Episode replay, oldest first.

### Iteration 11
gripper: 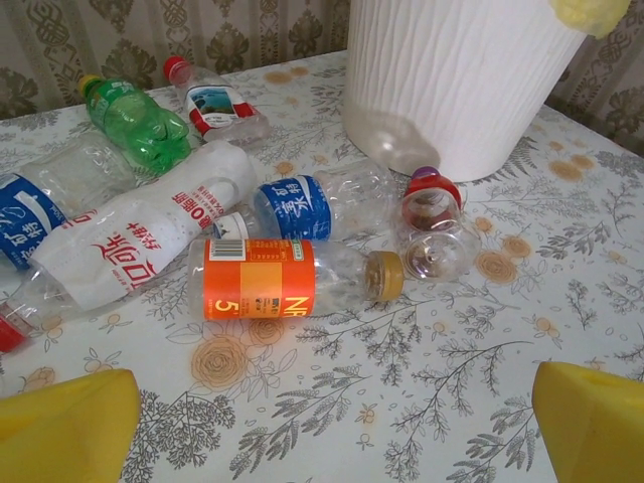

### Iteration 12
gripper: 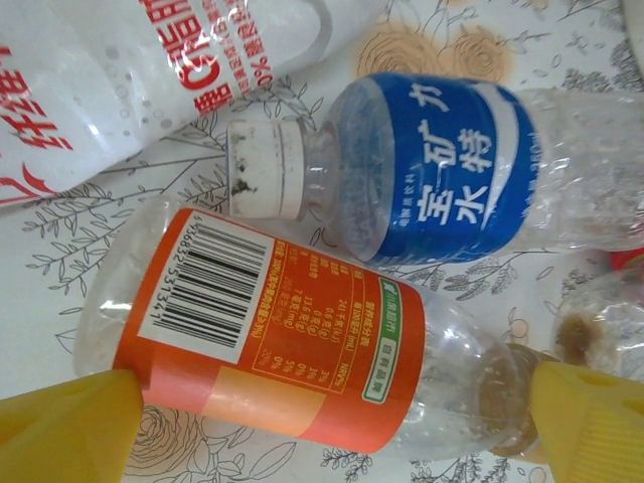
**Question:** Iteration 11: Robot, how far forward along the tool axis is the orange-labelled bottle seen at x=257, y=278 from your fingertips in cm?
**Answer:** Approx. 15.6 centimeters

